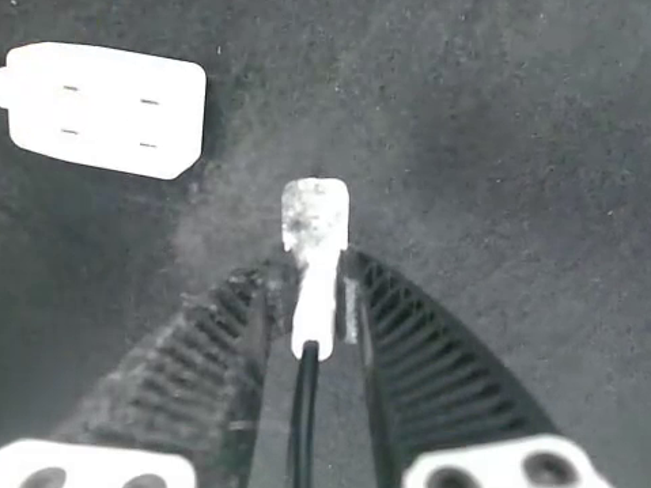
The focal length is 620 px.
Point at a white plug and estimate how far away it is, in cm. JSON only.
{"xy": [93, 105], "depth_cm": 16.9}
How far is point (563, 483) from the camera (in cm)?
7.6
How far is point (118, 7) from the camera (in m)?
0.172
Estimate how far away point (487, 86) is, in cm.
17.8
